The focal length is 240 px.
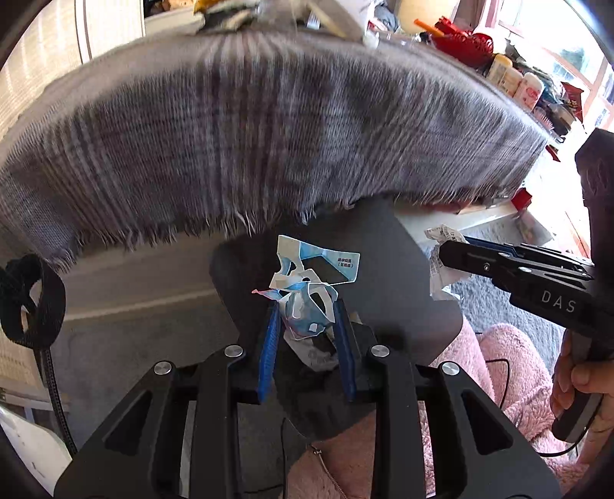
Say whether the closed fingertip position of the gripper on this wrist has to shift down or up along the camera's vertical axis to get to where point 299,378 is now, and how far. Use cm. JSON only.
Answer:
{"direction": "down", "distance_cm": 6.6}

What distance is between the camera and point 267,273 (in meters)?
0.20

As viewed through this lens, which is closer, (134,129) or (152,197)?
(134,129)

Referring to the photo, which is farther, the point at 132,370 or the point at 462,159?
the point at 132,370

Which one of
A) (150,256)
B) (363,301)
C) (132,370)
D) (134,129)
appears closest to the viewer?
(134,129)

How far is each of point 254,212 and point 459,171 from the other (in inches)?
9.88

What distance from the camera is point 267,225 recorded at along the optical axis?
0.700 ft

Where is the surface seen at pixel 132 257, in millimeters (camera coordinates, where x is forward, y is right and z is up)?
(238, -219, -12)

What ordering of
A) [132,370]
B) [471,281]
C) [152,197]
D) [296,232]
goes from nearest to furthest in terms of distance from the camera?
[152,197] < [296,232] < [132,370] < [471,281]

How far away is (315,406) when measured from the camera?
0.15 m

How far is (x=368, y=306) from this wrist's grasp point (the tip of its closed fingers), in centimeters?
8.6

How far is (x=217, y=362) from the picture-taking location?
0.224ft

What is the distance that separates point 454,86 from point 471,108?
1.28 inches

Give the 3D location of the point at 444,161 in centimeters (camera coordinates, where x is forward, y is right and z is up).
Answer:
(21.7, 15.1, 9.5)

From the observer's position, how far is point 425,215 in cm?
50.8

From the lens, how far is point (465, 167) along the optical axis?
23.8 cm

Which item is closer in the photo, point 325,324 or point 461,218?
point 325,324

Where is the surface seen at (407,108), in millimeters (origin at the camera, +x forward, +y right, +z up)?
(143, 75, 105)

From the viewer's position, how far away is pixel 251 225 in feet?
0.68

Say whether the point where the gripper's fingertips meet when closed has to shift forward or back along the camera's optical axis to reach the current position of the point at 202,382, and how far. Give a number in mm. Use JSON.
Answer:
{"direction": "back", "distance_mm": 73}

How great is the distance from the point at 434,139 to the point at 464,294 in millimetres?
455

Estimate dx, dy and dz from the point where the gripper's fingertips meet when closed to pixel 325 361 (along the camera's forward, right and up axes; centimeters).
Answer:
(3.6, 1.5, -5.2)

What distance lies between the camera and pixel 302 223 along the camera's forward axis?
225 millimetres

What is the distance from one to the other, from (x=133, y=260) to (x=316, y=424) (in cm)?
27.7

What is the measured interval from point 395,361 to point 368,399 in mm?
15

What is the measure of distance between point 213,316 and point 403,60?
435 millimetres

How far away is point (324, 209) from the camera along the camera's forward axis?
0.23m
